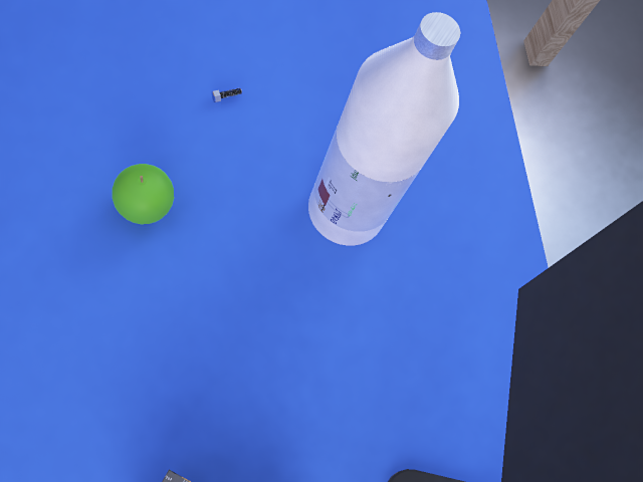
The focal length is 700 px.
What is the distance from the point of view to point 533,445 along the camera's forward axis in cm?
57.1

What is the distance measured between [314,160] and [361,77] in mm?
244

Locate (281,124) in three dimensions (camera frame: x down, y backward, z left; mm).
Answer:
(-136, -811, 46)

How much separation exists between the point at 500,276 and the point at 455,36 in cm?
35.8

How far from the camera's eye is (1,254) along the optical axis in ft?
2.28

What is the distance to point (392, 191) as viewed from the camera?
0.65 metres

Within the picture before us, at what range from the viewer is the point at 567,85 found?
1980mm

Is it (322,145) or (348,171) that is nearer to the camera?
(348,171)

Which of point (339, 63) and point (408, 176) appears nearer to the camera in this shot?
point (408, 176)

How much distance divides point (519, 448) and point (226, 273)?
1.090ft

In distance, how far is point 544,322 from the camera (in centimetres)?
61.2

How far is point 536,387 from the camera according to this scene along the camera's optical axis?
0.59 meters

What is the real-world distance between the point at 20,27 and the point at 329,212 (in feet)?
1.37

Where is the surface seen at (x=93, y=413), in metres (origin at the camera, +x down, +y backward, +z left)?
(0.161, -0.655, 0.213)

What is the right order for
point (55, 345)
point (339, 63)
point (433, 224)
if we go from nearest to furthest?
point (55, 345)
point (433, 224)
point (339, 63)

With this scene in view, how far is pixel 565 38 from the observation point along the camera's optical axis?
1.88m

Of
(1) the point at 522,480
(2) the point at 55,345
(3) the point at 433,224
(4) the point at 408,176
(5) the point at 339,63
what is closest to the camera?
(1) the point at 522,480

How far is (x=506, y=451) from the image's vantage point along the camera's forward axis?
2.031 ft

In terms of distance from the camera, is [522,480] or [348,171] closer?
[522,480]

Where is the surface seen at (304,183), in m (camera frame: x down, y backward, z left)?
(-0.065, -0.788, 0.019)

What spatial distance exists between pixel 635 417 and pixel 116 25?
68.4 cm

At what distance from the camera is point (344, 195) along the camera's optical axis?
2.206 ft
